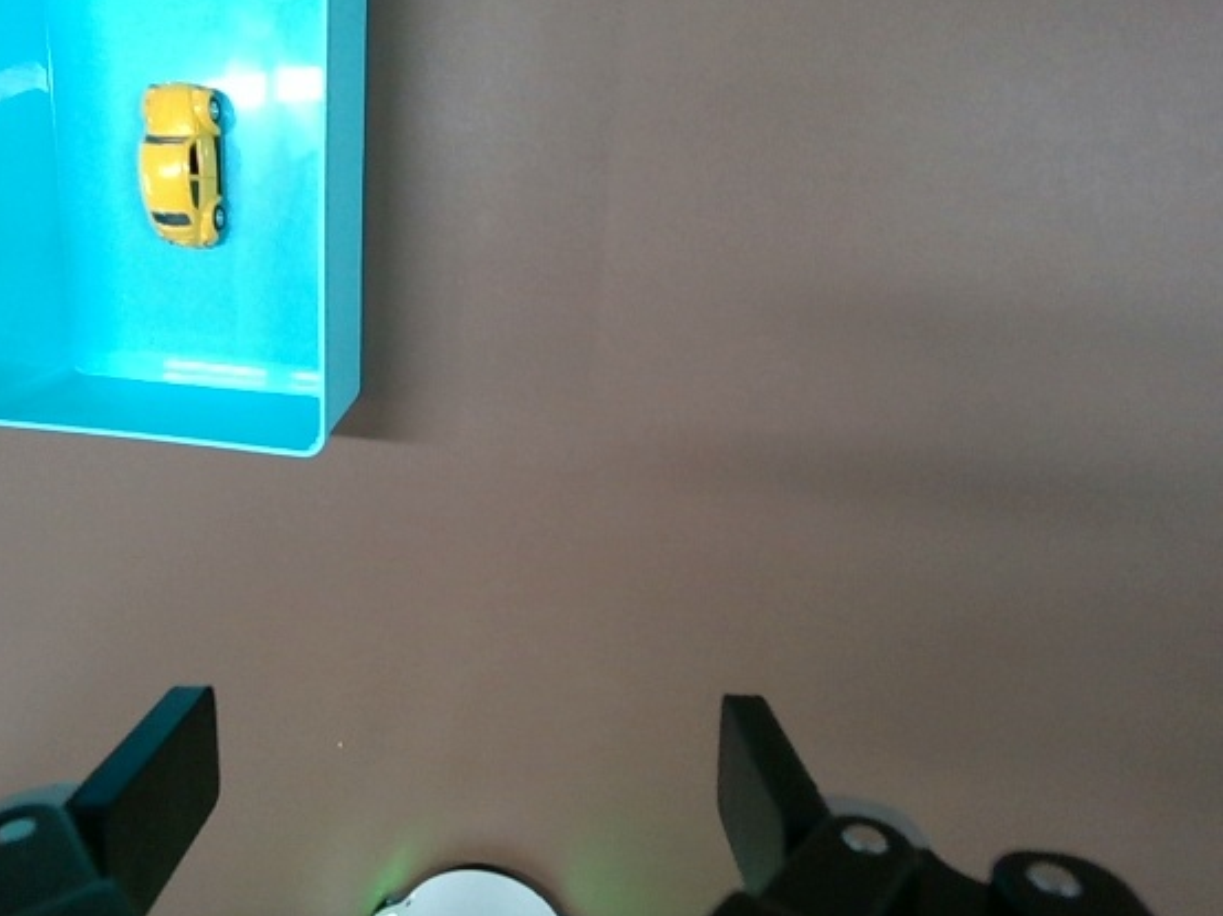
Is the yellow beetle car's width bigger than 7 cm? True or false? false
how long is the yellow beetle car roughly 10.2 cm
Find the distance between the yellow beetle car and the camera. roughly 54.5 cm
